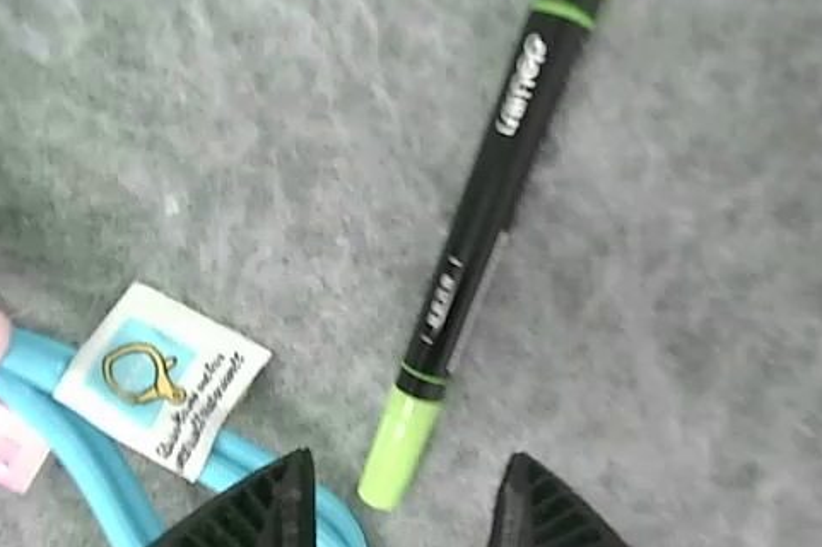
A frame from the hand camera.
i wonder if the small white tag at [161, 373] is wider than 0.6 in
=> yes
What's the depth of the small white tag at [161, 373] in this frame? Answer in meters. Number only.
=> 0.149
